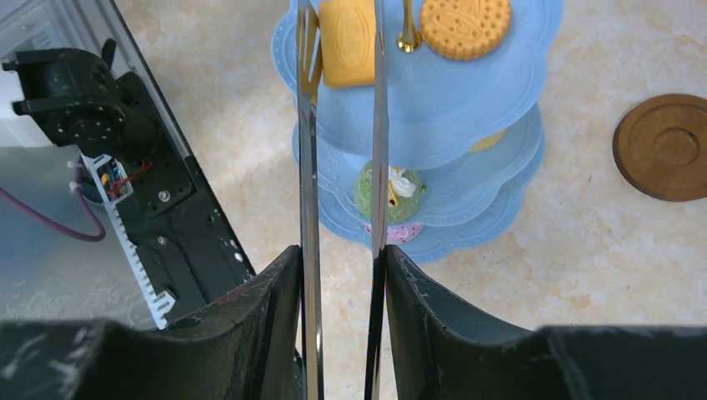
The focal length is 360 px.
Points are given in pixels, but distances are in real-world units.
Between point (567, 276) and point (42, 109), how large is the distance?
0.51 m

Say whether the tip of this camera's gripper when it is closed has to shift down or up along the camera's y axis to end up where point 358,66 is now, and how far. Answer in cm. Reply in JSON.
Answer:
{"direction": "up", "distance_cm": 9.7}

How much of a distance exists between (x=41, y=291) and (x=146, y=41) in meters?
0.35

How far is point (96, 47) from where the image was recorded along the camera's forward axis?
1.642 feet

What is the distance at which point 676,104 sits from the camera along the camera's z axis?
1.183 feet

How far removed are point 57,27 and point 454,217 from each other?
0.62 meters

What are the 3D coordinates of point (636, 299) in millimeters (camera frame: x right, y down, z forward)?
(275, 94, 346)

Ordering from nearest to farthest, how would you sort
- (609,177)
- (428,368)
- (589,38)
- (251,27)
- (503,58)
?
1. (428,368)
2. (503,58)
3. (609,177)
4. (589,38)
5. (251,27)

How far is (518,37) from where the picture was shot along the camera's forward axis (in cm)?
18.6

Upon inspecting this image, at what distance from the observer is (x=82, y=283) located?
439 millimetres

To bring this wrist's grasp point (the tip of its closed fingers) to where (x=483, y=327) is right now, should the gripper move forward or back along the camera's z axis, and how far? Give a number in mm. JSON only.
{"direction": "back", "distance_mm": 79}

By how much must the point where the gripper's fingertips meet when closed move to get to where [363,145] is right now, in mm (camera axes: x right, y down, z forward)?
(10, -52, 50)

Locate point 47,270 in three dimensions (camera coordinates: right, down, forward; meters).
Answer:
(-0.388, 0.086, 0.450)

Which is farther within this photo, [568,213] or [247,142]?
[247,142]

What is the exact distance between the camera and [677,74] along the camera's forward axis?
37.3 cm

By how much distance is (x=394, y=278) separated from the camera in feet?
0.38

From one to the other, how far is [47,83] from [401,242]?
35.9 cm

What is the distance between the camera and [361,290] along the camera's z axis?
0.39 meters

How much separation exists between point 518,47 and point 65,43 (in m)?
0.61

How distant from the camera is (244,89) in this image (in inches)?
17.85

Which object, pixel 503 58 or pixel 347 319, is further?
pixel 347 319

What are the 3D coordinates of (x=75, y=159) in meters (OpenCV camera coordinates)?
(-0.369, -0.057, 0.472)

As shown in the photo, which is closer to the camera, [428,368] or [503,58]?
[428,368]

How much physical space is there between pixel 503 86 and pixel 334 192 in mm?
157

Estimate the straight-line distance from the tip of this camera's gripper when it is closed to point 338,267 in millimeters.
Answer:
254

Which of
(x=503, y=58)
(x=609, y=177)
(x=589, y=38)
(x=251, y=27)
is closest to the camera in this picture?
(x=503, y=58)

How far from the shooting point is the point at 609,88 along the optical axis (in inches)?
15.03
